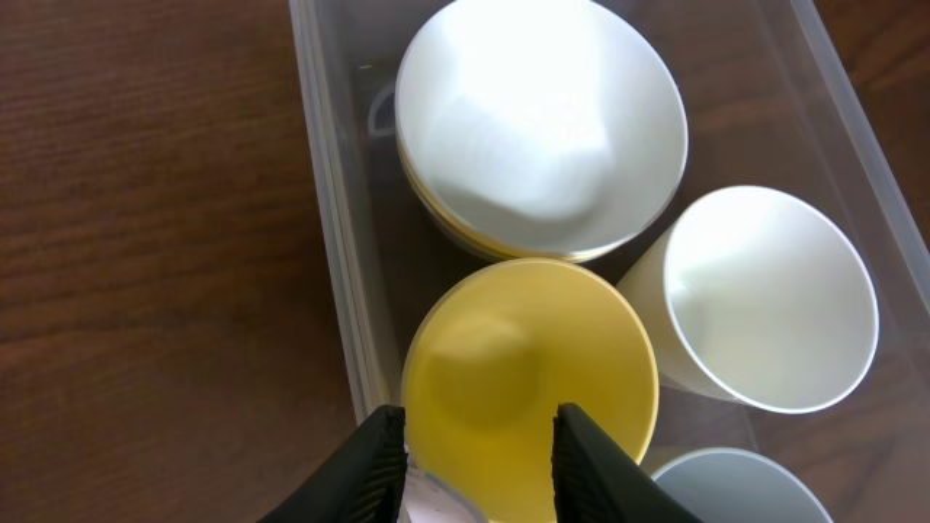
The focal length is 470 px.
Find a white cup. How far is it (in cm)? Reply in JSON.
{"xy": [747, 289], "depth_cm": 20.1}
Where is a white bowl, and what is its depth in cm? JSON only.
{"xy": [544, 128], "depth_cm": 23.5}
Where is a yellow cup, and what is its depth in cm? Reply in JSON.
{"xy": [534, 298], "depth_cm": 16.0}
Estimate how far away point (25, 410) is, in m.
0.19
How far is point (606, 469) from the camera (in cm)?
6.6
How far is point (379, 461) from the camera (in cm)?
7.6
